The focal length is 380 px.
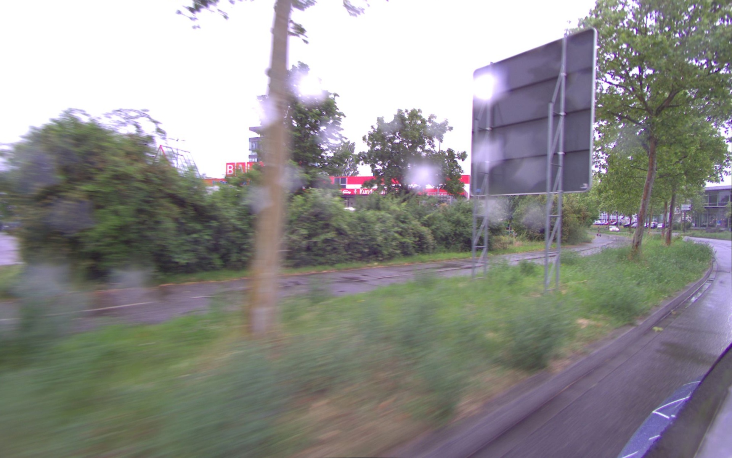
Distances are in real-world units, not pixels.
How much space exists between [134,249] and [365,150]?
17710 mm

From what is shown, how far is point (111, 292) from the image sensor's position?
7475 millimetres

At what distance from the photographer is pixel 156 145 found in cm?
1041

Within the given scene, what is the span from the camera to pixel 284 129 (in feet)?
12.2

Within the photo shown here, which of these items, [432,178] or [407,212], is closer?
[407,212]

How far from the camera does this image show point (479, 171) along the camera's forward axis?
371 inches

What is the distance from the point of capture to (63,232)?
801 centimetres

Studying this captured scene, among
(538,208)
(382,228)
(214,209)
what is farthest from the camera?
(538,208)

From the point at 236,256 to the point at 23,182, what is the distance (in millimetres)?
4721

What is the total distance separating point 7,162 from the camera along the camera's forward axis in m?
7.42

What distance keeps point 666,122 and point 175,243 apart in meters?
16.0

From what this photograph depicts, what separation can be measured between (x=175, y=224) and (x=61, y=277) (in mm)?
2472

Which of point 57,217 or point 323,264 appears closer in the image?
point 57,217

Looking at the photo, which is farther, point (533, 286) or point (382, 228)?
point (382, 228)

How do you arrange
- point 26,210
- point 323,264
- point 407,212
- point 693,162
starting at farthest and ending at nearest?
1. point 693,162
2. point 407,212
3. point 323,264
4. point 26,210

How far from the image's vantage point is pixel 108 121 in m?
8.88

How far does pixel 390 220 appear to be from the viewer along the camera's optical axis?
48.2 ft

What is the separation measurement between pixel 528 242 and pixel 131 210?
23840 mm

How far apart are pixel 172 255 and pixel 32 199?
2.84m

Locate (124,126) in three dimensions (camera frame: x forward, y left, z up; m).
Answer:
(9.69, 6.07, 2.42)

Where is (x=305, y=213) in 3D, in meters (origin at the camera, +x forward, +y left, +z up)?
(12.46, 1.81, 0.34)

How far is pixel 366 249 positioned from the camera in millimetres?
13223

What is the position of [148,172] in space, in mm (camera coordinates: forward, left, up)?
(8995, 5063, 1191)
